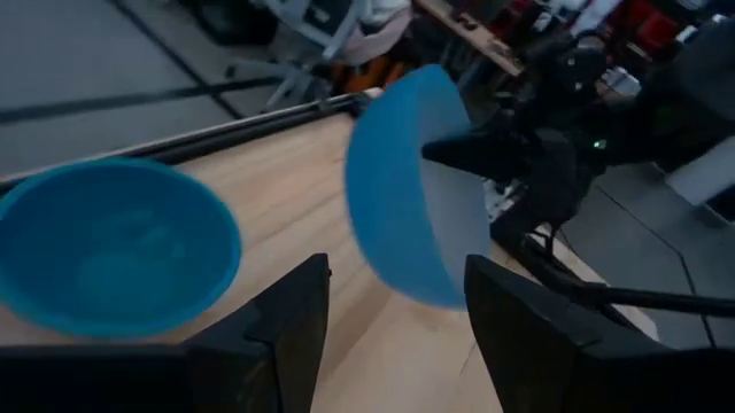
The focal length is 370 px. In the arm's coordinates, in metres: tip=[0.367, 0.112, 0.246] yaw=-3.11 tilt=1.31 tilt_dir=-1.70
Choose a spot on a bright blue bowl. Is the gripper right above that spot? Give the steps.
Bright blue bowl: at (116, 246)
Spot straight below the gripper: below the image
Offset right in the image: about -0.130 m
Offset up in the image: about 0.148 m
Image right, in the arm's axes = (cos(yaw), sin(yaw)) = (cos(-3.11), sin(-3.11)) = (-1.000, -0.032)
Image up, in the arm's axes = (-sin(yaw), cos(yaw)) = (0.032, -1.000)
Move = offset right * image right + offset up * image up = -0.130 * (-1.000, -0.032) + 0.148 * (0.032, -1.000) = (0.135, -0.144) m
Target = tip + move = (0.367, 0.112) + (0.135, -0.144) = (0.502, -0.032) m
Distance to move = sqrt(0.135^2 + (-0.144)^2) = 0.197 m
Lined up (within 0.02 m)? 0.197 >= 0.02, so no
